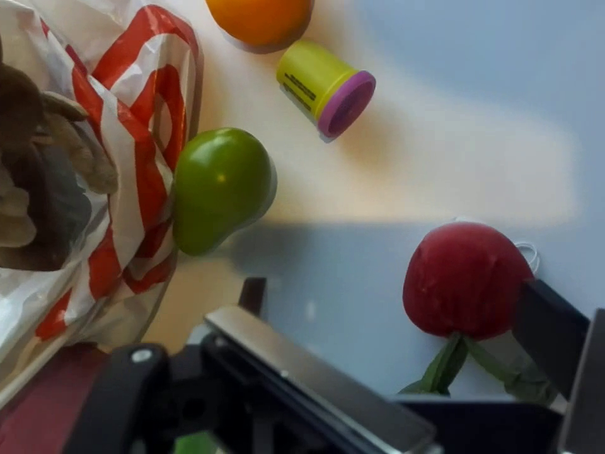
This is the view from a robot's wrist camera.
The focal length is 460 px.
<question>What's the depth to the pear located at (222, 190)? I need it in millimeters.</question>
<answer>300</answer>
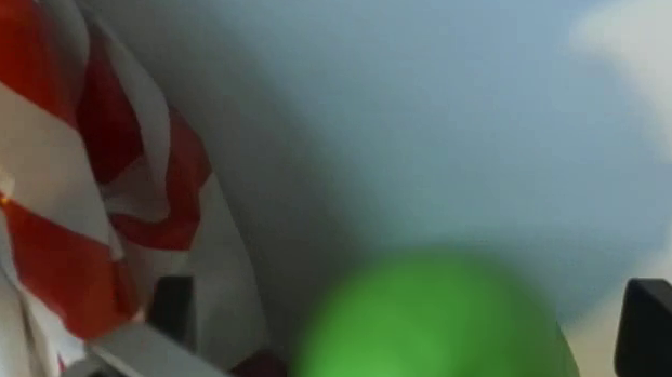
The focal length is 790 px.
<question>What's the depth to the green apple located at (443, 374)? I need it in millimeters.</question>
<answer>188</answer>
